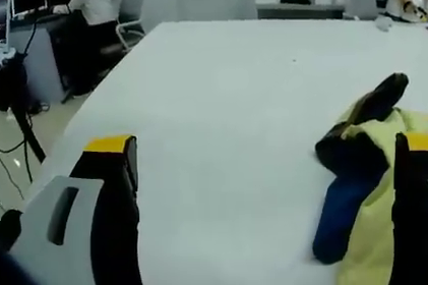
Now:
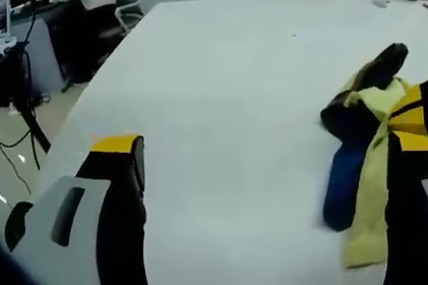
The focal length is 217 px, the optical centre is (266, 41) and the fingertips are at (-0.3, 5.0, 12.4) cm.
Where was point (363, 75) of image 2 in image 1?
[361, 107]
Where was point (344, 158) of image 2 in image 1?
[338, 191]
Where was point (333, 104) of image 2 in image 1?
[329, 136]
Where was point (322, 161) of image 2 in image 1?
[316, 194]
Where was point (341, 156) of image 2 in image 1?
[335, 189]
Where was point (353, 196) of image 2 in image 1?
[347, 232]
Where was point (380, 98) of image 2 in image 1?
[380, 131]
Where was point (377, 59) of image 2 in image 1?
[377, 89]
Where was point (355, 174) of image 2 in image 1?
[350, 208]
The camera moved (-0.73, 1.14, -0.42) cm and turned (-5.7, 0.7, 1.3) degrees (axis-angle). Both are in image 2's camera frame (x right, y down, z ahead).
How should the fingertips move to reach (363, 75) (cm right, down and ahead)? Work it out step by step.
Match in image 1: (361, 107)
Lens distortion: too large to triangulate
Depth by eye ≈ 30.3 cm
Right of the camera ≈ 14.8 cm
Down from the camera ≈ 5.2 cm
From the fingertips = (right, down, depth) - fingertips = (14.8, 5.2, 30.3) - (-0.3, 5.0, 12.4) = (15.1, 0.2, 17.9) cm
Would the fingertips close on that exact spot? no
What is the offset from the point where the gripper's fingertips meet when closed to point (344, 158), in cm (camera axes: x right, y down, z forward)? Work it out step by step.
Match in image 1: (338, 191)
Lens distortion: too large to triangulate
Depth by eye ≈ 19.2 cm
Right of the camera ≈ 8.2 cm
Down from the camera ≈ 12.2 cm
From the fingertips = (right, down, depth) - fingertips = (8.2, 12.2, 19.2) - (-0.3, 5.0, 12.4) = (8.5, 7.2, 6.8) cm
Would the fingertips close on that exact spot? no
